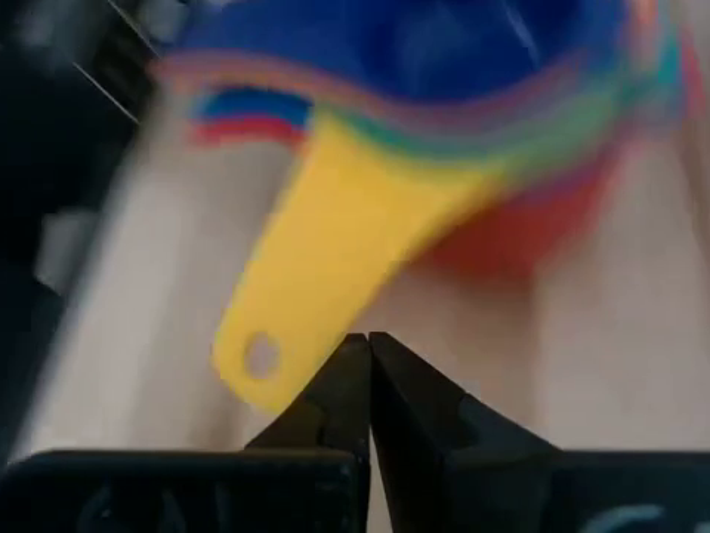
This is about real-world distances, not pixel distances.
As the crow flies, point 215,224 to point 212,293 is 3cm.
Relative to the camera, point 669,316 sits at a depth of 15cm.
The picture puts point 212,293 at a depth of 19cm.
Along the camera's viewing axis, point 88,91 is 21cm out.
